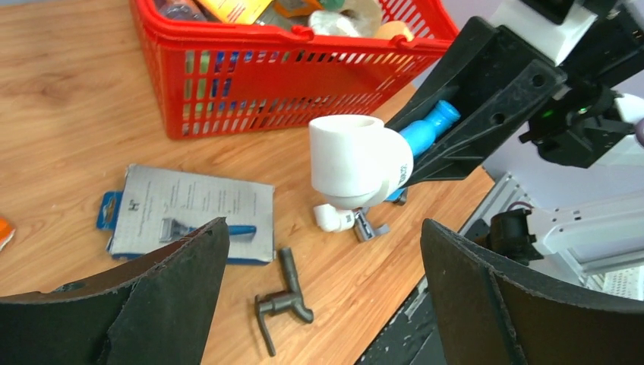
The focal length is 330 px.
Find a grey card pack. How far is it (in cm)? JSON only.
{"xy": [190, 214], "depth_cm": 41.9}
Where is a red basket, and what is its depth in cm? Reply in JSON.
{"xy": [251, 84], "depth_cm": 40.7}
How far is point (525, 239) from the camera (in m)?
0.513
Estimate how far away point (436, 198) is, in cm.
68.0
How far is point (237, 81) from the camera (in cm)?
39.2
